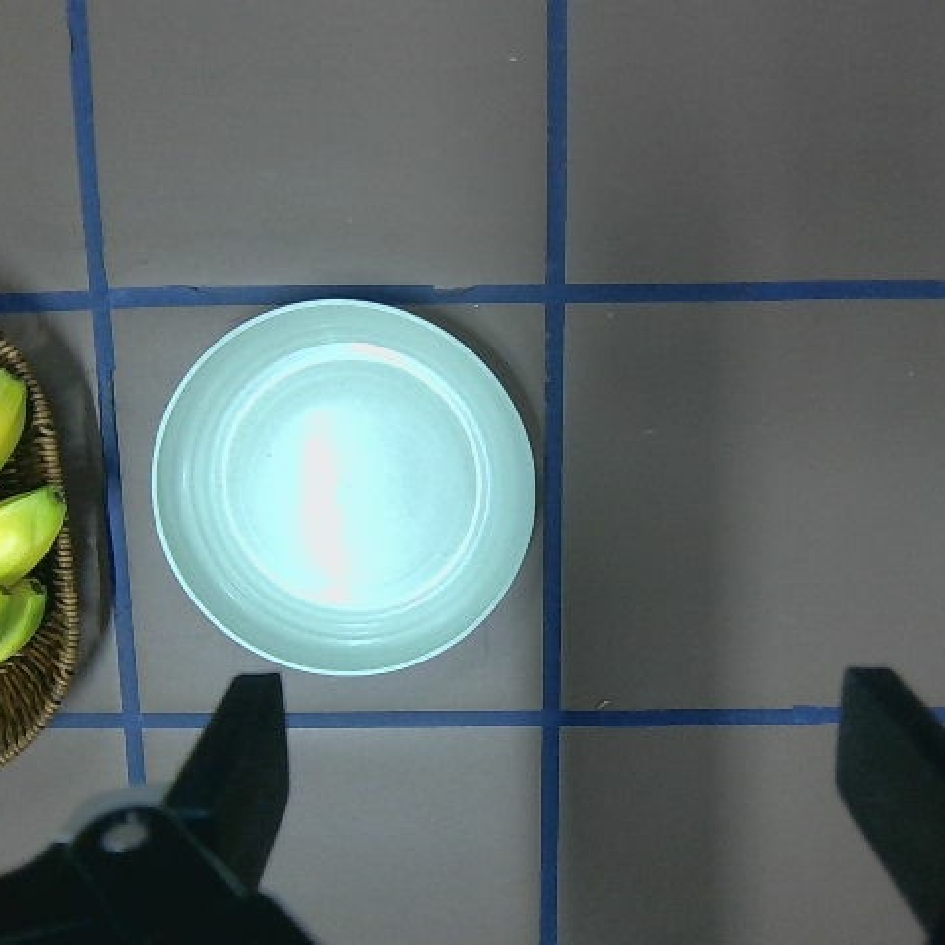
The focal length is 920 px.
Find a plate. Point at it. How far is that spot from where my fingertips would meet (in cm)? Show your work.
Where the fingertips would meet: pixel (560, 692), depth ≈ 15.9 cm
Plate: pixel (345, 467), depth ≈ 49.3 cm
Ahead = object depth − fingertip depth = 49.3 − 15.9 = 33.4 cm
Right of the fingertips ≈ -9.1 cm
Down from the fingertips ≈ -3.9 cm
Straight-line distance = √(ahead² + right² + down²) = √(33.4² + (-9.1)² + (-3.9)²) = 34.8 cm
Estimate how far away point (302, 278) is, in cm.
48.1
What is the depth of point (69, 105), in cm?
46.6
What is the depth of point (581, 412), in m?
0.493
